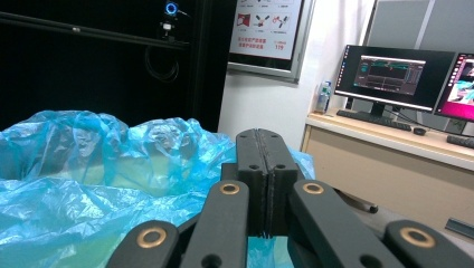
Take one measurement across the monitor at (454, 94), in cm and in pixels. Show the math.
Physical size: about 30.5 cm
Edge pixels: (454, 63), (454, 117)
Size in the image = 117 - 63 = 54 px
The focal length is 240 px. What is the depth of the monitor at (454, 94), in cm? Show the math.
Depth = focal length * physical size / size in the image = 240 * 30.5 / 54 = 135.6 cm
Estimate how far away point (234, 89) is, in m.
1.819
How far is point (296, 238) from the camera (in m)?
0.076
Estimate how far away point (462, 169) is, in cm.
110.3
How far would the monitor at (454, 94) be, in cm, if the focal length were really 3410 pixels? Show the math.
Depth = focal length * physical size / size in the image = 3410 * 30.5 / 54 = 1926.0 cm
